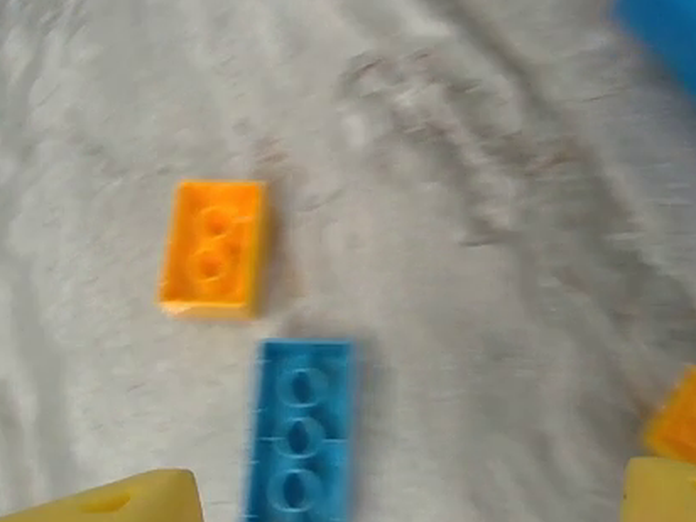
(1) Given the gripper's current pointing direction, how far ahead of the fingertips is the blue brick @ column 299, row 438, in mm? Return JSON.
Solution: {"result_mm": 97}
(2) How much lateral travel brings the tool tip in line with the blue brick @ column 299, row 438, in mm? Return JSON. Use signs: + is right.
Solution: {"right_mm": -34}
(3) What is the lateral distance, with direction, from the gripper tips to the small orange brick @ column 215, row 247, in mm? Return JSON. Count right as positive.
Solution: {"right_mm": -68}
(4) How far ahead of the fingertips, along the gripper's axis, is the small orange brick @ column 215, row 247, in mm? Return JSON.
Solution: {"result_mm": 145}
